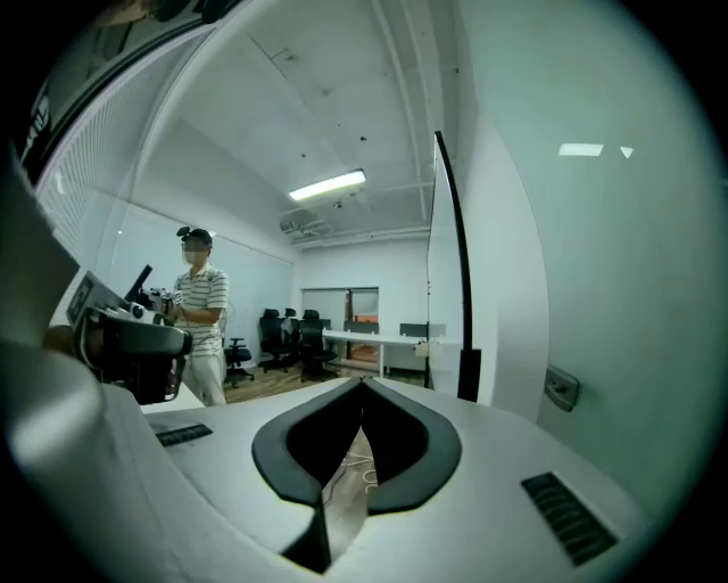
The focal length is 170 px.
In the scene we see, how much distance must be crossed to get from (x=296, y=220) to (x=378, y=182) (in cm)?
233.8

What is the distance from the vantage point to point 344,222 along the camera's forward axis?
13.870ft

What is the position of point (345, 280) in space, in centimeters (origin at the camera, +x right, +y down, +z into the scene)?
(-42.7, -19.4, 389.1)

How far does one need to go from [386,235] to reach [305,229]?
6.575 ft

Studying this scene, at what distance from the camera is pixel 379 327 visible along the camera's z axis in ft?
11.08

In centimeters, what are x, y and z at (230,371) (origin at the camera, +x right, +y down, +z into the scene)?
(-219.1, 135.7, 223.1)

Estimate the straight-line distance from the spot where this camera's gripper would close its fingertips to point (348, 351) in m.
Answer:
4.05

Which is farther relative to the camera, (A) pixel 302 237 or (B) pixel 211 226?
(A) pixel 302 237

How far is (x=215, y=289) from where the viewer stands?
99.0 cm

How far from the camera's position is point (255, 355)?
9.790 feet

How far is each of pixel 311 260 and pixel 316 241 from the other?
661mm

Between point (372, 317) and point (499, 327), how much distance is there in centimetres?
258.2

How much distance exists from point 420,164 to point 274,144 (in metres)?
2.42

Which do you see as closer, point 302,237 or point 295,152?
point 295,152

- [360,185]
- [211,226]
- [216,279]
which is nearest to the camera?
[216,279]

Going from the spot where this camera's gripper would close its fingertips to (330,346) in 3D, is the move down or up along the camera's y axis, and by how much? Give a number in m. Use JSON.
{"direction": "down", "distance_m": 1.051}

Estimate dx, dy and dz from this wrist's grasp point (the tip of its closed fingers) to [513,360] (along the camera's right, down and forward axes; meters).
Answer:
(1.014, 0.426, 0.778)

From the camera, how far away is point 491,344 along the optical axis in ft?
4.28

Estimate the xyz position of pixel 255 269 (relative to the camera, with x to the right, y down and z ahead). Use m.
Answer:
(-2.240, -0.410, 3.182)

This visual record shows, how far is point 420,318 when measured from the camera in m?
3.10

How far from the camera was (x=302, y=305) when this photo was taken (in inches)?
170.78

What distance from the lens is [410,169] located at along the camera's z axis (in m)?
2.51

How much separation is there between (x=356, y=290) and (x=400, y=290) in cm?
100.6

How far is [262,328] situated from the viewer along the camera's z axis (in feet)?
10.07

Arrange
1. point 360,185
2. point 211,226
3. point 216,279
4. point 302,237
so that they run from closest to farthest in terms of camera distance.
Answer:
point 216,279, point 211,226, point 360,185, point 302,237

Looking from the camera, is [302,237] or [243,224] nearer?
[243,224]

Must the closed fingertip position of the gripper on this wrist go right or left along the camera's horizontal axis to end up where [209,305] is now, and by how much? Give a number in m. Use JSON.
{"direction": "left", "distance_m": 1.062}
